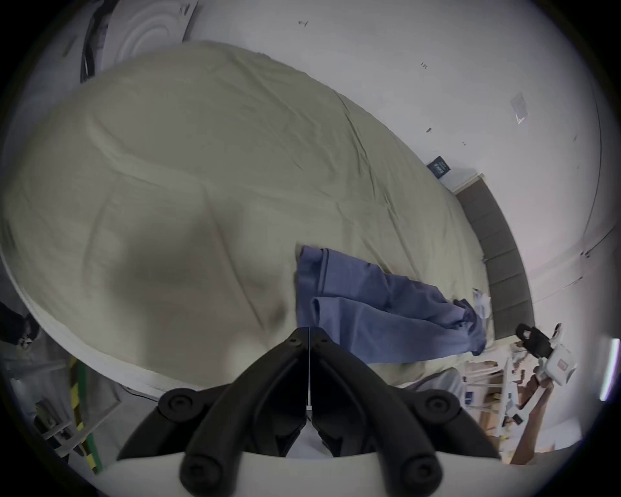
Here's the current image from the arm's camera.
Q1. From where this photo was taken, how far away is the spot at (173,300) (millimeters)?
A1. 120 mm

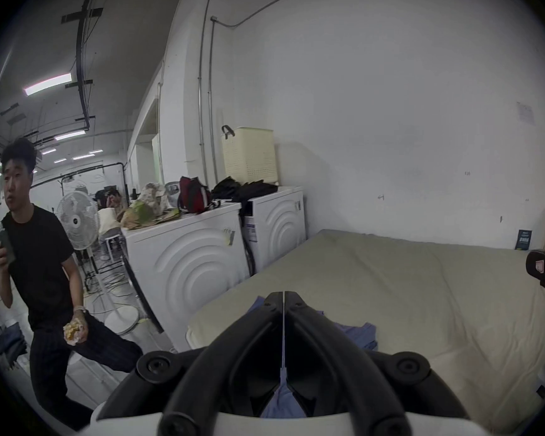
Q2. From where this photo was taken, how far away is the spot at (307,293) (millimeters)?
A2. 648 mm

